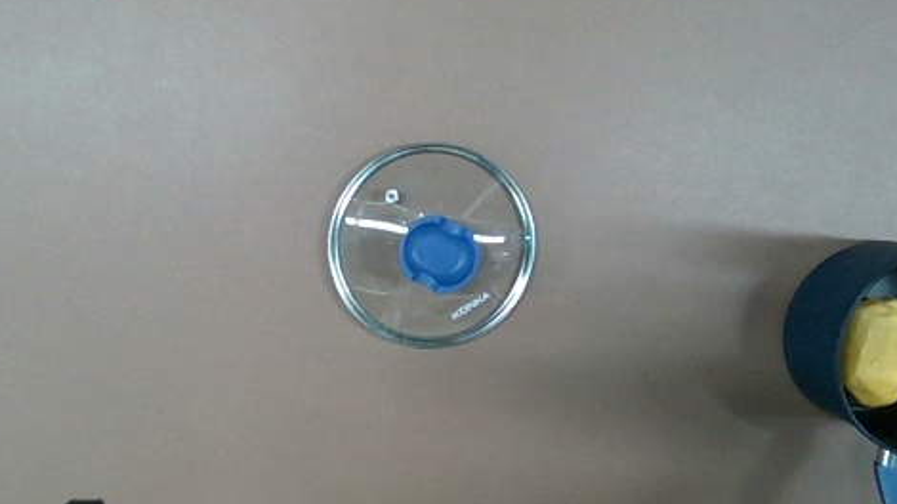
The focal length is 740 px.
**Which is horizontally closer to the left edge of the image, the lid or the potato?**
the lid

**If someone who confuses left with right were asked to point at the object on the left here, which would they point at, the potato or the lid?**
the potato

**When the pot seen at column 810, row 350 is dragged toward the photo's centre, which side of it leads, right or left?**
left

